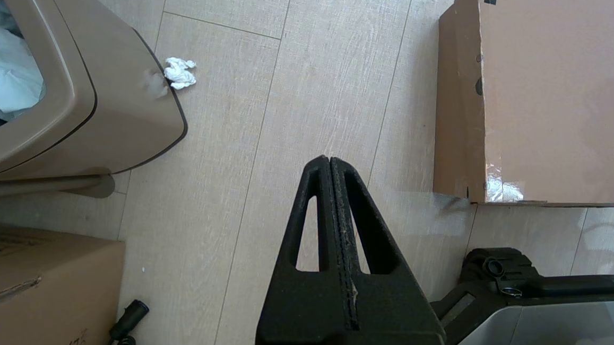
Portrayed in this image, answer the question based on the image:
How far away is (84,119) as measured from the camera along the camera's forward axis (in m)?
0.34

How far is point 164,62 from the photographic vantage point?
650 mm

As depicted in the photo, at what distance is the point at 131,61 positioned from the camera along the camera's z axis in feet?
1.60

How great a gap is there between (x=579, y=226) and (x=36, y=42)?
0.90m

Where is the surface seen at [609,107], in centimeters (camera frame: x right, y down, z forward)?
(43.9, -9.5, 50.4)

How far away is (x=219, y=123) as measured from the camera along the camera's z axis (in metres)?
0.66

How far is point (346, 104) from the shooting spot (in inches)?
26.09

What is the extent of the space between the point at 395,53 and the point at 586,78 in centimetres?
30.1

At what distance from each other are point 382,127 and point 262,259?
345 millimetres

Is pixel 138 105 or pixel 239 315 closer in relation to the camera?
pixel 138 105

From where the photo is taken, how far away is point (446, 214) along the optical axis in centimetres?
66.7

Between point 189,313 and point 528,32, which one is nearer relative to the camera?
point 528,32

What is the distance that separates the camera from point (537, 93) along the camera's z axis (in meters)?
0.50

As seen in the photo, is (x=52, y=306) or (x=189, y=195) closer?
(x=52, y=306)

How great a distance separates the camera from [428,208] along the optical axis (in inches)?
26.22

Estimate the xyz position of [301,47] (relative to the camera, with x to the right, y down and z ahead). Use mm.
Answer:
(-11, -238, 658)

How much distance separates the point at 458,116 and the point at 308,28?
318 mm
